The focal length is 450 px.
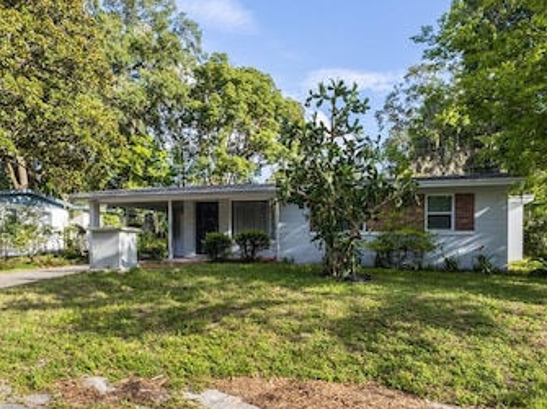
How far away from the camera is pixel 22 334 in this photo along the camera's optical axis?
558 centimetres

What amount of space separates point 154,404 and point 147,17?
2825 centimetres

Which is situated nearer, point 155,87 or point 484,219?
point 484,219

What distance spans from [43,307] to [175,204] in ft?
35.7

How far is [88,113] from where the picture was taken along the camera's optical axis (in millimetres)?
16396

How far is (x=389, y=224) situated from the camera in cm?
1294

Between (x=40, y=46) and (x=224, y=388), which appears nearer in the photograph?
(x=224, y=388)

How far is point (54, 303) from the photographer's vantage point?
7183 millimetres

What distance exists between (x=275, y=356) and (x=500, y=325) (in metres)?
2.90

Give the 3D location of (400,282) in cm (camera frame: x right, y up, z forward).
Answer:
(256, -160, 883)

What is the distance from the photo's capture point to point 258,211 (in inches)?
660

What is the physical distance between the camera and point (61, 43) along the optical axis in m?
15.5

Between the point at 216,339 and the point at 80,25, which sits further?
the point at 80,25

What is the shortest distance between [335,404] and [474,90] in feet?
29.8

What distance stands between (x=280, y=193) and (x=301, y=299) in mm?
2761

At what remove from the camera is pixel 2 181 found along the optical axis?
26.5 m

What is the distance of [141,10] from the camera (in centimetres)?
2816

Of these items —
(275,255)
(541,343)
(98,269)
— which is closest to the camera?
(541,343)

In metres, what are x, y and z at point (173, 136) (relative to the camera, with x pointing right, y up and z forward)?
(-6.37, 4.27, 29.73)

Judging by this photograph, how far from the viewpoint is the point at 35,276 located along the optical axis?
1140 cm

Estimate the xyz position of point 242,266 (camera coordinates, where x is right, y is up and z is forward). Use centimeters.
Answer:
(-80, -168, 1179)

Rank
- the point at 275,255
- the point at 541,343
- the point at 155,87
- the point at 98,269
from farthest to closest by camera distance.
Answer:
the point at 155,87 → the point at 275,255 → the point at 98,269 → the point at 541,343

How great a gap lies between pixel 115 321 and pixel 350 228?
16.0 feet
